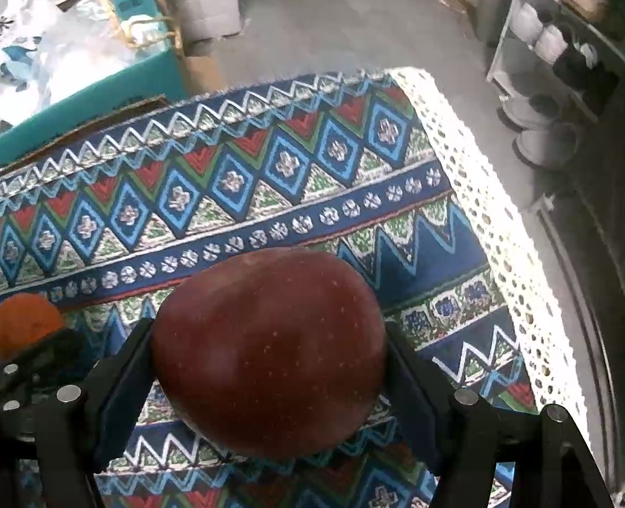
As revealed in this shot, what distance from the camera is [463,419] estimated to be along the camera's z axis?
0.07m

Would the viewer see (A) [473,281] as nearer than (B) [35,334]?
No

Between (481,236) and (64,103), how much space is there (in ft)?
1.32

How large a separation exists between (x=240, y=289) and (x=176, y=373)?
0.03 meters

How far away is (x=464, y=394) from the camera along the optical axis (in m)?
0.08

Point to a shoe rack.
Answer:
(574,2)

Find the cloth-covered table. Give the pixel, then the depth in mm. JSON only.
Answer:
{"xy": [237, 187], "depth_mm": 211}

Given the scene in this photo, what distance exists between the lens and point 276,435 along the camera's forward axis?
87 mm

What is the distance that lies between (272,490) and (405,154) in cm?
20.9

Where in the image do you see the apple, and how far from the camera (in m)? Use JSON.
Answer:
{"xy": [271, 351], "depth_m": 0.084}

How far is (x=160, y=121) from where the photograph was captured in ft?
0.70

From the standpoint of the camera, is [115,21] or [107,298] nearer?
[107,298]

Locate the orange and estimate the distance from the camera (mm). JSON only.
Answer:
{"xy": [24, 320], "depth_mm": 125}

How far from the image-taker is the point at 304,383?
8.5 cm

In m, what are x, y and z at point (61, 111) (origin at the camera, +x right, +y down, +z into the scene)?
(-0.271, -0.155, 0.282)

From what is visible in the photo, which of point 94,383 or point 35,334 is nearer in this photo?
point 94,383

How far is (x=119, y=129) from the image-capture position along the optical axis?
209 mm

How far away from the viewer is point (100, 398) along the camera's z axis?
0.07 metres

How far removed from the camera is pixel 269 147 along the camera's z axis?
0.21 m

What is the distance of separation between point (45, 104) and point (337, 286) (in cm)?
43.2

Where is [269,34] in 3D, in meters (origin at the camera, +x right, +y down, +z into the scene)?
(-0.115, -0.670, 0.902)
